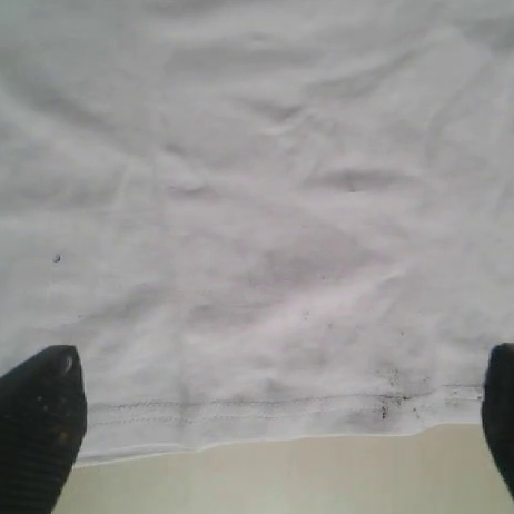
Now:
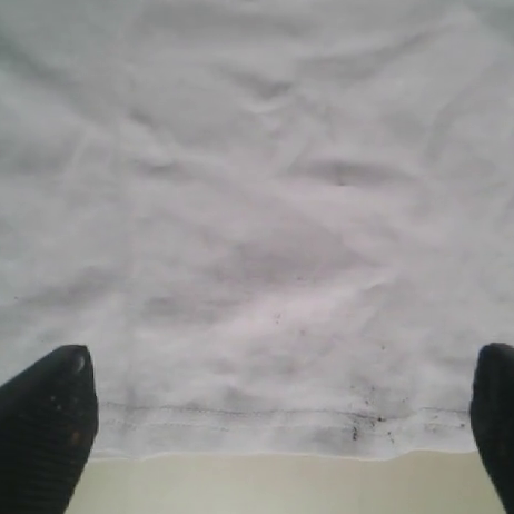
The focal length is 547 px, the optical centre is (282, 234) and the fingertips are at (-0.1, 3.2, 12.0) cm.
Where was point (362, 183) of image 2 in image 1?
[370, 187]
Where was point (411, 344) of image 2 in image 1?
[426, 328]
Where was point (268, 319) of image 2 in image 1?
[298, 316]
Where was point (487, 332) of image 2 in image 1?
[494, 312]
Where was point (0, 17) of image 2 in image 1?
[48, 73]
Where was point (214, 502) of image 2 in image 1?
[264, 485]
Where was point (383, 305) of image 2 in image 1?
[398, 295]
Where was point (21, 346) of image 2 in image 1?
[87, 357]
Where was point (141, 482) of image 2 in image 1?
[199, 471]
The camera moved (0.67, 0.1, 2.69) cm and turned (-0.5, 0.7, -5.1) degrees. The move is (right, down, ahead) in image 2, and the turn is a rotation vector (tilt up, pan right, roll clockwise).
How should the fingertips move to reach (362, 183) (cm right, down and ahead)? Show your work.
Same point in image 1: (370, 187)
Lens distortion: small
Corrected for the turn = (370, 187) rotated by (0.5, -0.7, 5.1) degrees = (367, 190)
Shift in y = 190 - 183 = 7 px, too small to triangulate
Depth: about 21.0 cm
Right of the camera = (x - centre x) * depth / focal length = (362 - 282) * 21.0 / 547 = 3.1 cm
Down from the camera = (y - centre y) * depth / focal length = (183 - 234) * 21.0 / 547 = -2.0 cm
Offset = (right, down, depth) - fingertips = (3.1, -2.0, 21.0) - (-0.1, 3.2, 12.0) = (3.2, -5.2, 9.0) cm
Would closing now pinch that exact spot? no
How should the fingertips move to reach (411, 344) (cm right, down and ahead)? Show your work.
Same point in image 1: (426, 328)
Lens distortion: small
Corrected for the turn = (426, 328) rotated by (0.5, -0.7, 5.1) degrees = (410, 335)
Shift in y = 335 - 344 = -9 px, too small to triangulate
Depth: about 23.2 cm
Right of the camera = (x - centre x) * depth / focal length = (411 - 282) * 23.2 / 547 = 5.5 cm
Down from the camera = (y - centre y) * depth / focal length = (344 - 234) * 23.2 / 547 = 4.7 cm
Offset = (right, down, depth) - fingertips = (5.5, 4.7, 23.2) - (-0.1, 3.2, 12.0) = (5.6, 1.5, 11.2) cm
Would closing now pinch that exact spot? no
